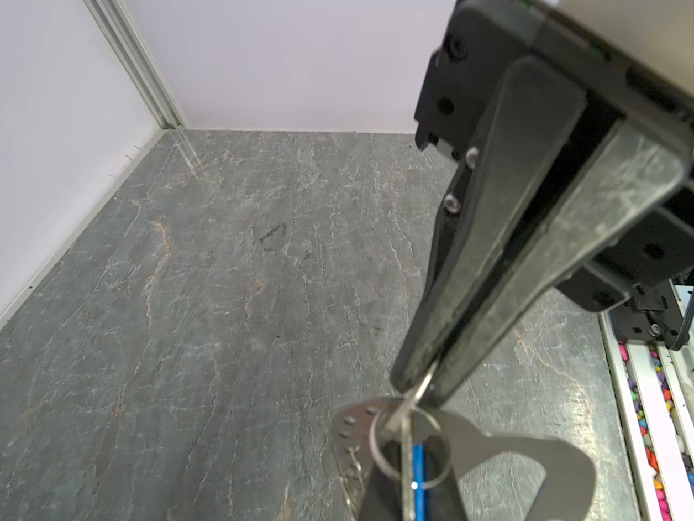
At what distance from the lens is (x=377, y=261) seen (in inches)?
18.74

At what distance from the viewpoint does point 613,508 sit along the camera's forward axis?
28.2cm

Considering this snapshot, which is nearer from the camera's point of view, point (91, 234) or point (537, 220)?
point (537, 220)

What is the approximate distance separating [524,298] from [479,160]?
3.4cm

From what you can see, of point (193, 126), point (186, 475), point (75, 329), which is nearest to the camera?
point (186, 475)

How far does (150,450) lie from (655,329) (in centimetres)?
51.8

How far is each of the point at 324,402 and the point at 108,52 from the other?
658mm

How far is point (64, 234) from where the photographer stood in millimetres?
610

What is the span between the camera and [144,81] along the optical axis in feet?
2.392

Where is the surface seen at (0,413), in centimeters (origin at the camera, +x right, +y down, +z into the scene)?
(-35.5, 14.8, 45.5)

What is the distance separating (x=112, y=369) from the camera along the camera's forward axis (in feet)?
1.509

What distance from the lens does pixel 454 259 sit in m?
0.087

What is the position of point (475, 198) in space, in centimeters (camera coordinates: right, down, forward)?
(3.1, -1.4, 8.5)

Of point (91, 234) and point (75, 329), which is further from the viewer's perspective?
point (91, 234)

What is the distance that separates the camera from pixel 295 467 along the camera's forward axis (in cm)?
35.7

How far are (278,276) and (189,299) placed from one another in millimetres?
110

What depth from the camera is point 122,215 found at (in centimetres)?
61.8
